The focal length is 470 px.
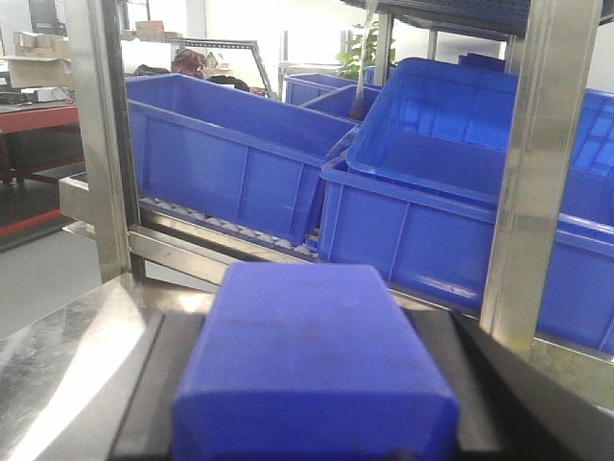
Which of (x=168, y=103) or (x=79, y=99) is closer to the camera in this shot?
(x=79, y=99)

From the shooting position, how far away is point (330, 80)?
140.3 cm

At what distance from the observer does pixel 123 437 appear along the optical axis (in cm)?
7.0

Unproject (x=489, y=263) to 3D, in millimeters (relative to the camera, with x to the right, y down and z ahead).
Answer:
(236, 65, 611)

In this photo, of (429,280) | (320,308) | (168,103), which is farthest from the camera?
(168,103)

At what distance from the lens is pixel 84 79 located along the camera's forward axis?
711 mm

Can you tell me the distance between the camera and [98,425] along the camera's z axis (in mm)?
73

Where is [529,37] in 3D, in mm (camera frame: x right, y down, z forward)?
(230, -182, 492)

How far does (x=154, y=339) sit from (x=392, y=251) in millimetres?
635

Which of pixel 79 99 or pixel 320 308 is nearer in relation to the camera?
pixel 320 308

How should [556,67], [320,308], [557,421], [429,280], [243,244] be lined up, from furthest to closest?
[243,244] > [429,280] > [556,67] > [320,308] > [557,421]

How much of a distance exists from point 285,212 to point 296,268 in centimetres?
70.8

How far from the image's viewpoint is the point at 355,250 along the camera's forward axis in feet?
2.400

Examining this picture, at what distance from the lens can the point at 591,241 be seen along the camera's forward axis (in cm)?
57.9

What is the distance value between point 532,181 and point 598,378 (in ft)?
0.937

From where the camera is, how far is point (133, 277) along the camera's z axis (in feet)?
2.581

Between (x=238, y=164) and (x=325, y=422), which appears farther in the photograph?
(x=238, y=164)

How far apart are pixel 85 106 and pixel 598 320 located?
785 mm

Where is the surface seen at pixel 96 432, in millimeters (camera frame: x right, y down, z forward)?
(-32, 33, 71)

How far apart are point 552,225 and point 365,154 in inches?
11.35

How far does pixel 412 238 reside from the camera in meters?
0.688

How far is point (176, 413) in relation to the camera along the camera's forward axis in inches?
2.64

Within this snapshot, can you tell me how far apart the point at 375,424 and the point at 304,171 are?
71.8 cm
